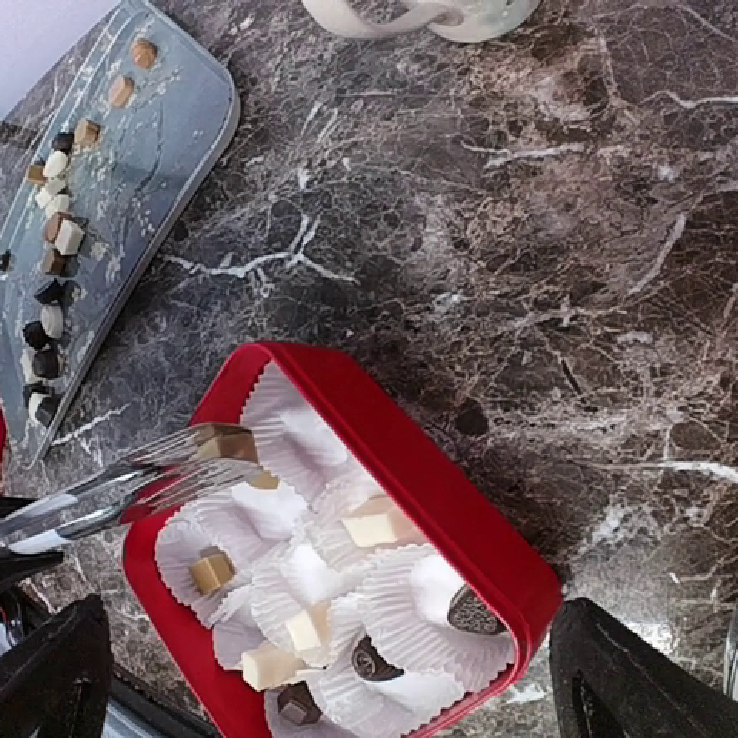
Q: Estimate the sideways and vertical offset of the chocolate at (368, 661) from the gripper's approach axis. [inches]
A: right by 0.8 / down by 5.7
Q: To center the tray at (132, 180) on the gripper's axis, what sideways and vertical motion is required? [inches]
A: left by 6.4 / up by 2.2
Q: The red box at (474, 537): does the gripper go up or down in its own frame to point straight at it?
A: down
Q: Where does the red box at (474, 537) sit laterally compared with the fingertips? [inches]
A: right by 2.2
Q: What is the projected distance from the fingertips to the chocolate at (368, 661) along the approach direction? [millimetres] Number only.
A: 87
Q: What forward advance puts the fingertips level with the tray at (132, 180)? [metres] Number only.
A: 0.364
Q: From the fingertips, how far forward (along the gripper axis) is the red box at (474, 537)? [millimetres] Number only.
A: 81
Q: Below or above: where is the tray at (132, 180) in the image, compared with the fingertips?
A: above
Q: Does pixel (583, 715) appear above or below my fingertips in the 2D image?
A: below
